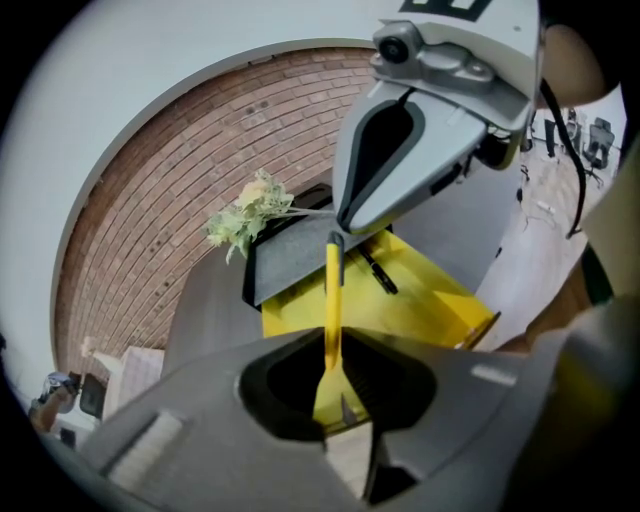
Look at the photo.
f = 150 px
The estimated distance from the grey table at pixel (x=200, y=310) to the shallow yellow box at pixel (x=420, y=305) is 49.1 cm.
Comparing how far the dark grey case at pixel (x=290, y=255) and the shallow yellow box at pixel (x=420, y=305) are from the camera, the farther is the dark grey case.
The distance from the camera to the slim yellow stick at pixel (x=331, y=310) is 11.3 cm.
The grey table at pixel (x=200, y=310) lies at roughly 33.1 cm from the camera.
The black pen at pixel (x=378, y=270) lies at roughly 19.6 cm from the camera.
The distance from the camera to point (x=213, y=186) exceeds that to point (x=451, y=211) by 35.2 cm.
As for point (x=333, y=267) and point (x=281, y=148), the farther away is point (x=281, y=148).
